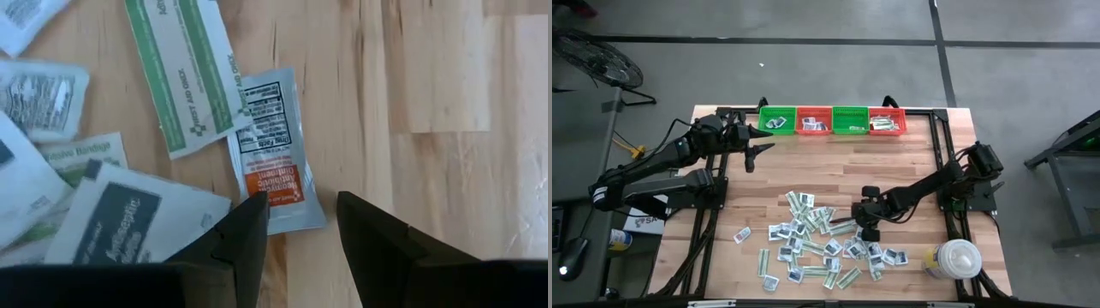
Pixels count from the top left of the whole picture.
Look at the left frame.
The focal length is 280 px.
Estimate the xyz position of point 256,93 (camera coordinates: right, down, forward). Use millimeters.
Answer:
(-7, -20, 91)

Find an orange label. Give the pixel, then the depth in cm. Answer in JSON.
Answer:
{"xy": [275, 185], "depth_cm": 9.2}

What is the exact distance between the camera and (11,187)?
8.1cm

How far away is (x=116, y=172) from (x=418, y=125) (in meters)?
0.101

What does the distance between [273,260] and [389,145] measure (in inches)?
2.19

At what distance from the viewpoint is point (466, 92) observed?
0.096 meters

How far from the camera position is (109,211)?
84mm

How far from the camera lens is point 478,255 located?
0.097 meters

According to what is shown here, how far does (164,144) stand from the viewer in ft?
0.293

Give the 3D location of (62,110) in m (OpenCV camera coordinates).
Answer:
(-0.067, -0.013, 0.085)

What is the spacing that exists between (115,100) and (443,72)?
110mm

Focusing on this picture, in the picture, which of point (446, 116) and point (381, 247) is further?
point (446, 116)

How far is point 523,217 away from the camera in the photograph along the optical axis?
0.098 metres

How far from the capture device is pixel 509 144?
3.83 inches

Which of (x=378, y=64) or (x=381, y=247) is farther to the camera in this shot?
(x=378, y=64)

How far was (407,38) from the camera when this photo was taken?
0.095 metres

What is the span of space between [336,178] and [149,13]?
81mm
